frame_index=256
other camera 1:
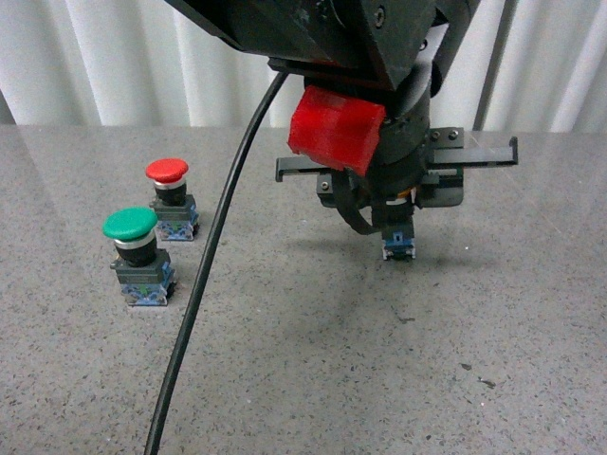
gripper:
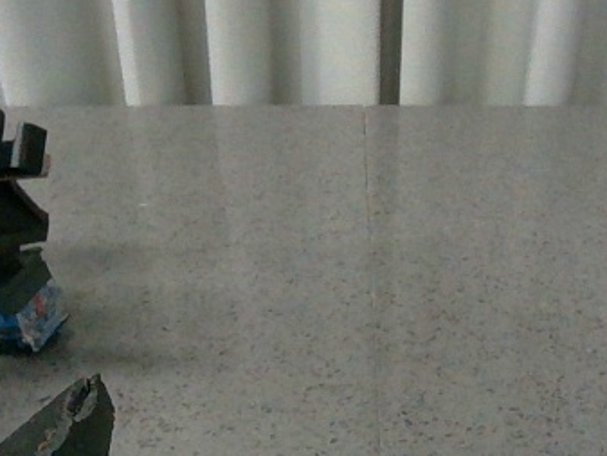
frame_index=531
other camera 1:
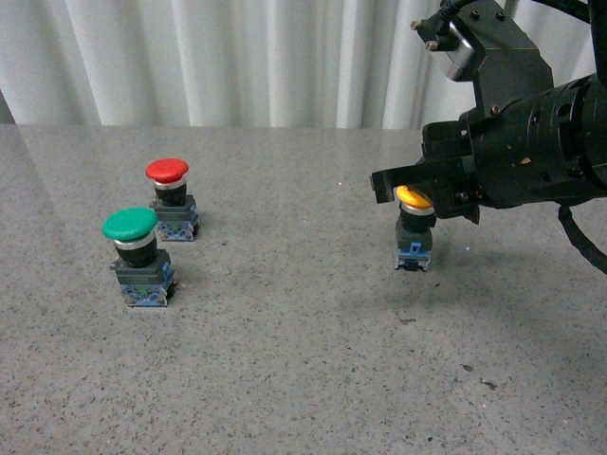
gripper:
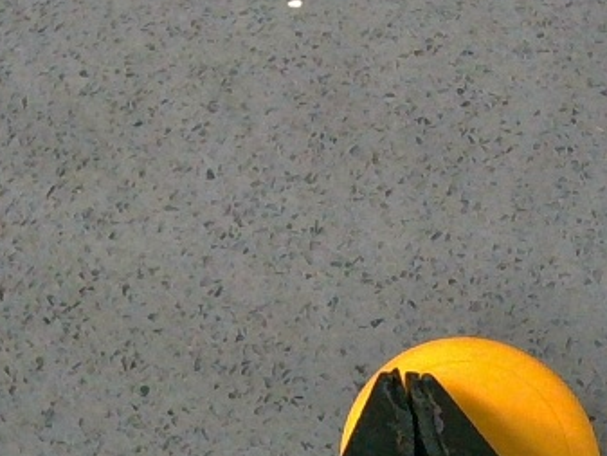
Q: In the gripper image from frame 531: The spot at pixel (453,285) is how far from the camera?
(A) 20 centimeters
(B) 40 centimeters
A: (A)
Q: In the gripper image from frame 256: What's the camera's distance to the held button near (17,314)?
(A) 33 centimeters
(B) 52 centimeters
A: (A)
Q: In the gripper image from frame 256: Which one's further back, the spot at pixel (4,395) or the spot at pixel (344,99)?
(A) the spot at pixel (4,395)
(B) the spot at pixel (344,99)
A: (B)
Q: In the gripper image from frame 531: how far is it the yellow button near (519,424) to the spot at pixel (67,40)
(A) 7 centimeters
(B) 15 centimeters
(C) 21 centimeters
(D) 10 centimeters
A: (C)
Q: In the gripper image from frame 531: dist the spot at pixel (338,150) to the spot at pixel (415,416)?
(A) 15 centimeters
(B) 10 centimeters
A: (A)
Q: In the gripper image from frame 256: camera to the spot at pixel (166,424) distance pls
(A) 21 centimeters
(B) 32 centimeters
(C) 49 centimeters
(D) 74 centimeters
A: (B)
